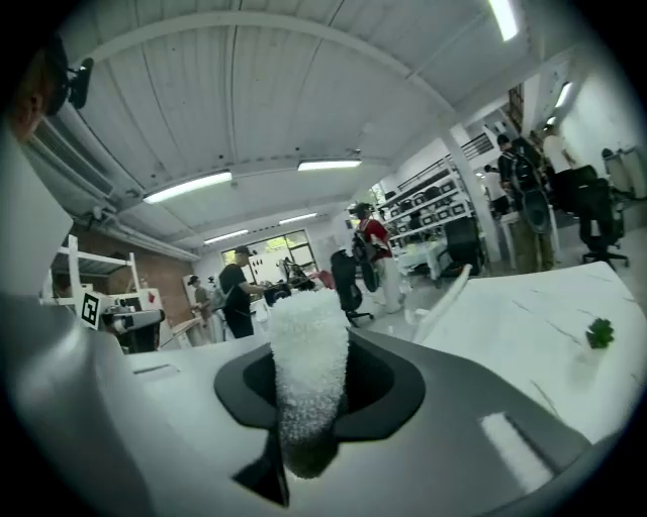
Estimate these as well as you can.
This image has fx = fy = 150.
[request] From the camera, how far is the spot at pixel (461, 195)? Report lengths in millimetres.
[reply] 1865 millimetres.
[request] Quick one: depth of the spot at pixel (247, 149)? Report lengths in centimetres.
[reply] 177.7 centimetres.
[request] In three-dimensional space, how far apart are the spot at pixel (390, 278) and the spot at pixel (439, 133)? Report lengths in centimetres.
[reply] 296.9 centimetres.
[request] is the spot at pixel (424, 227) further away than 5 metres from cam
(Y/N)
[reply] N.
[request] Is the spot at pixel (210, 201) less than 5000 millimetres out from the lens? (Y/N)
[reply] Y.
